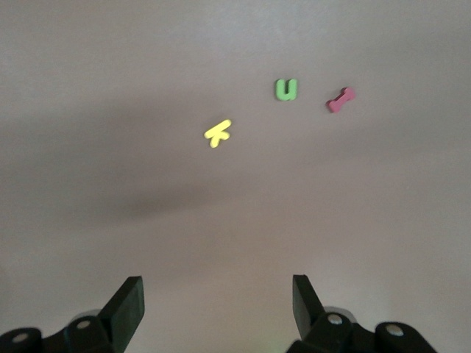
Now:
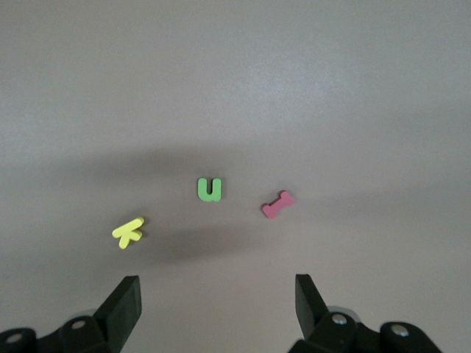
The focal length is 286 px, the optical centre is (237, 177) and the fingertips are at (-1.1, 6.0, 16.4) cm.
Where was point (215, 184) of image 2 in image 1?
[291, 85]
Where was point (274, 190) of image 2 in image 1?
[338, 87]
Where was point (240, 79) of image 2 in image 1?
out of view
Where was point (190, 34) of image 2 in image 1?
out of view
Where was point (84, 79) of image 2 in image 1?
out of view
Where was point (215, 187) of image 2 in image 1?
[290, 88]
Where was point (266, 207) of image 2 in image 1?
[331, 103]
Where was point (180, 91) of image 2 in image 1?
out of view
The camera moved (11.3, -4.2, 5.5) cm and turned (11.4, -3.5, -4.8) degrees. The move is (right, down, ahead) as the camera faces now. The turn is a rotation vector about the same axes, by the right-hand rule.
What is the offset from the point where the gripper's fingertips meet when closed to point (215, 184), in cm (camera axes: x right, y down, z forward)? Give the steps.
Match in image 1: (291, 85)
Lens distortion: small
Corrected for the turn = (291, 85) rotated by (-11.4, 3.5, 4.8) degrees = (312, 149)
Disparity in x = 312 − 215 = 97 px
Pixels from centre = 312 − 237 = 75 px
Depth = (focal length × move right − pixels from centre × move ahead) / disparity = (286 × 11.3 − 75 × 5.5) / 97 = (3231.8 − 412.5) / 97 = 2819.3 / 97 = 29.1 cm
Right of the camera = (x − centre x) × depth / focal length = (215 − 237) × 29.1 / 286 = -2.2 cm
Down from the camera = (y − centre y) × depth / focal length = (184 − 177) × 29.1 / 286 = 0.7 cm
Offset = (right, down, depth) − fingertips = (-2.2, 0.7, 29.1) − (-1.1, 6.0, 16.4) = (-1.1, -5.3, 12.7) cm
If I closed now, would that point be between the fingertips? no
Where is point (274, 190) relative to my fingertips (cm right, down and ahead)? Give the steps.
Match in image 1: (338, 87)
Lens distortion: small
Corrected for the turn = (338, 87) rotated by (-11.4, 3.5, 4.8) degrees = (359, 154)
Disparity in x = 359 − 274 = 85 px
Pixels from centre = 359 − 237 = 122 px
Depth = (focal length × move right − pixels from centre × move ahead) / disparity = (286 × 11.3 − 122 × 5.5) / 85 = (3231.8 − 671) / 85 = 2560.8 / 85 = 30.1 cm
Right of the camera = (x − centre x) × depth / focal length = (274 − 237) × 30.1 / 286 = 3.9 cm
Down from the camera = (y − centre y) × depth / focal length = (190 − 177) × 30.1 / 286 = 1.4 cm
Offset = (right, down, depth) − fingertips = (3.9, 1.4, 30.1) − (-1.1, 6.0, 16.4) = (5.0, -4.6, 13.7) cm
If I closed now, would that point be between the fingertips? no
